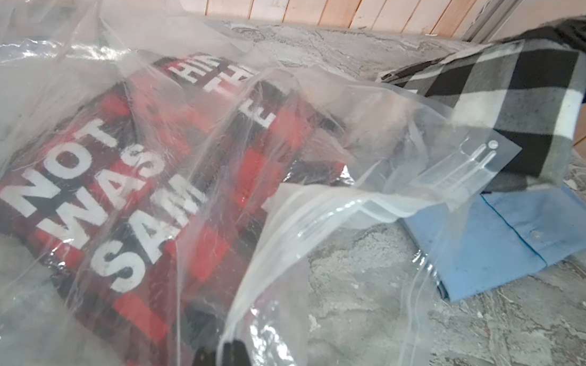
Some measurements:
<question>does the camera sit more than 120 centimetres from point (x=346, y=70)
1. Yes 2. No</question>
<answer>2</answer>
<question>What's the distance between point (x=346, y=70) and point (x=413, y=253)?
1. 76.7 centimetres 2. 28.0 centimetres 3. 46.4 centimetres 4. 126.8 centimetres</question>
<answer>2</answer>
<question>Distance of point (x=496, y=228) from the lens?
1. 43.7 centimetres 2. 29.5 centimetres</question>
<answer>1</answer>
